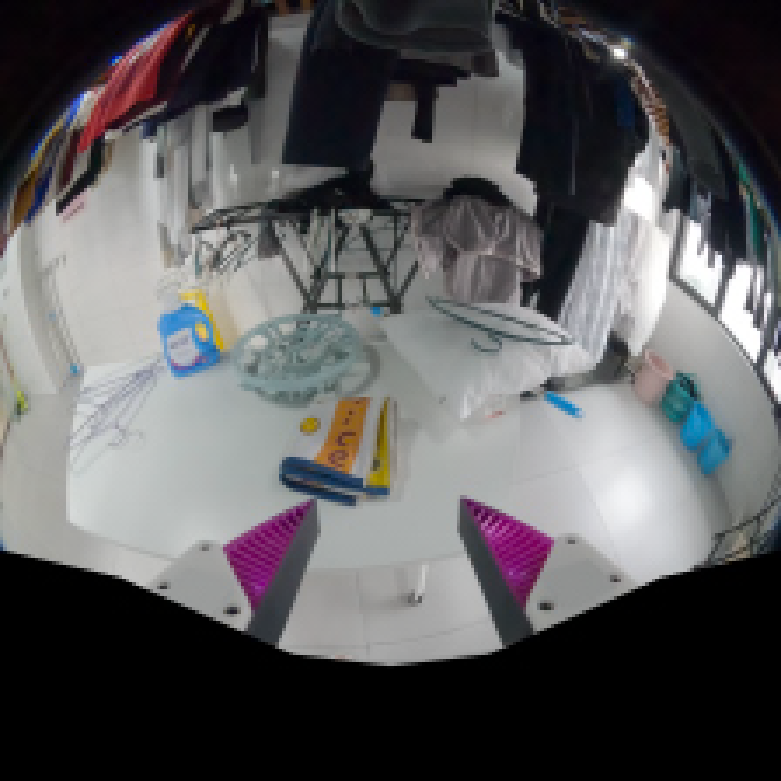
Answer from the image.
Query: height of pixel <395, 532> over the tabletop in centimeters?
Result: roughly 0.0 centimeters
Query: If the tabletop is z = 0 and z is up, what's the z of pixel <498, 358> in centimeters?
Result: roughly 13.2 centimeters
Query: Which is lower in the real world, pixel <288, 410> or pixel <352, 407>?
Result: pixel <288, 410>
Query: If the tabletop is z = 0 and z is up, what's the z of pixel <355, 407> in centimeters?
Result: roughly 3.5 centimeters
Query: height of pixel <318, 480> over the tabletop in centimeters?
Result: roughly 2.3 centimeters
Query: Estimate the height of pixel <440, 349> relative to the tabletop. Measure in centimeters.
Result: roughly 11.5 centimeters
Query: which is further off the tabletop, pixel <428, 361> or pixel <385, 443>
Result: pixel <428, 361>
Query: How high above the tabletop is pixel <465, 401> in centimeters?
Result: roughly 7.8 centimeters
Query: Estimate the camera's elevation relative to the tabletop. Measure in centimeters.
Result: roughly 45.2 centimeters
